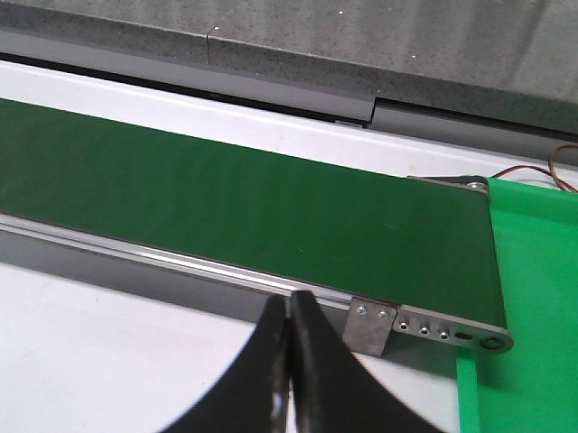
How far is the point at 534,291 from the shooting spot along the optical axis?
0.422 metres

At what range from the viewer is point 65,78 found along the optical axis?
650 millimetres

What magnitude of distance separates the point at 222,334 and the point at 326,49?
0.373 meters

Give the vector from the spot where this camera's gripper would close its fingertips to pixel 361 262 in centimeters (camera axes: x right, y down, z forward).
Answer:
(5.6, 1.2, 23.1)

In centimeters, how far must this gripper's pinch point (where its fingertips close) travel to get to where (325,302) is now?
22.4

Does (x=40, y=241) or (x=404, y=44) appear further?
(x=404, y=44)

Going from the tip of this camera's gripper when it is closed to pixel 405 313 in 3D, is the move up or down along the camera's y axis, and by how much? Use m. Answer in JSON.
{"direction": "down", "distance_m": 0.045}

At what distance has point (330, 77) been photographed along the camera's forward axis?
55.7 cm

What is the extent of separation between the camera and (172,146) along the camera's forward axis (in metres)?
0.435

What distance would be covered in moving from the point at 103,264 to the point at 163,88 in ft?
1.085

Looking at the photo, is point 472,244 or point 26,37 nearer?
point 472,244

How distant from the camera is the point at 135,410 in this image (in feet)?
1.066

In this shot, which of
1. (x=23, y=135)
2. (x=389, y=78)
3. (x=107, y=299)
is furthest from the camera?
(x=389, y=78)

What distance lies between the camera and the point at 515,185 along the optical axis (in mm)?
490

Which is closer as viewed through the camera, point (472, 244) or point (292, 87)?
point (472, 244)

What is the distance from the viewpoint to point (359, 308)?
0.329 meters

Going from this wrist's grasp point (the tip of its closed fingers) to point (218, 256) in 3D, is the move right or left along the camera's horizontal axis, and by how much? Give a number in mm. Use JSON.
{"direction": "left", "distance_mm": 55}

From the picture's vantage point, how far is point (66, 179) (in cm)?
39.3

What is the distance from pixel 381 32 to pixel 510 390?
1.521ft

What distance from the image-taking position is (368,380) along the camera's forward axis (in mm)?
74

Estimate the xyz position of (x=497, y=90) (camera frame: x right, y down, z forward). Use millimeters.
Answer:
(245, -134, 521)

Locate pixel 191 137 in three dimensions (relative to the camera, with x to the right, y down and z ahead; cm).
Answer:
(-9.6, -6.9, 44.7)

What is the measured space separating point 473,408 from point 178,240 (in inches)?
9.75

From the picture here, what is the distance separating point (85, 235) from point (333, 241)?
19.8 centimetres

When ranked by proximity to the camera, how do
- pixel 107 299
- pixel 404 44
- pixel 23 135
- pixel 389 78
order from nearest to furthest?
1. pixel 107 299
2. pixel 23 135
3. pixel 389 78
4. pixel 404 44

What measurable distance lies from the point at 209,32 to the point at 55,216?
0.322 meters

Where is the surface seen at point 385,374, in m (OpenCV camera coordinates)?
(0.079, 0.135, 0.357)
